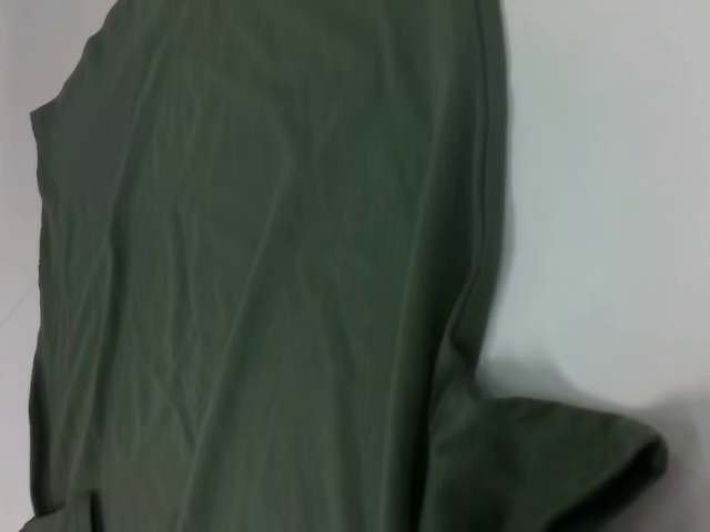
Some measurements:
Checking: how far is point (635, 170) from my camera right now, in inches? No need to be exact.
About 9in.
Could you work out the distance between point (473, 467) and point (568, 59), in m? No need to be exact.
Straight line: 0.15m.
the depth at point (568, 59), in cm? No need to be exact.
Roughly 24cm from the viewpoint.
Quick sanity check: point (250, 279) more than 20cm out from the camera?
Yes.
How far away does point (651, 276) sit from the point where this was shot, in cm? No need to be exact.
It's about 21cm away.
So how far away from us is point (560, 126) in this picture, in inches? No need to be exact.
I'd say 10in.
